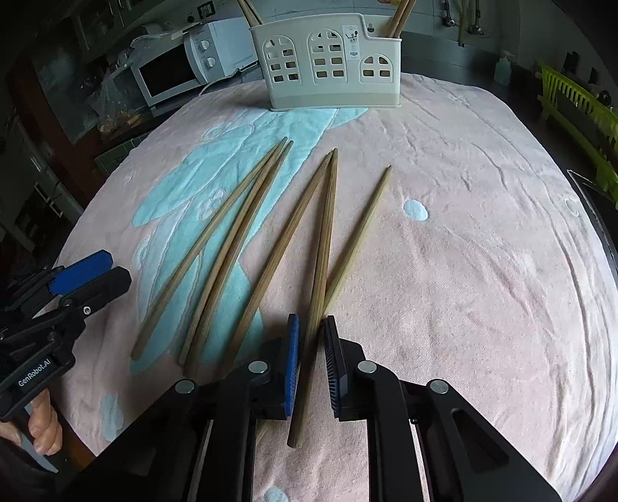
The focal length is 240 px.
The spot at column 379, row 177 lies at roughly 7.5 inches from the camera.
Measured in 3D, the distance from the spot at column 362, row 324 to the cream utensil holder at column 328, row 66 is 12.1 inches.
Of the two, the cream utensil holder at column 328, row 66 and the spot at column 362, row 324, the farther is the cream utensil holder at column 328, row 66.
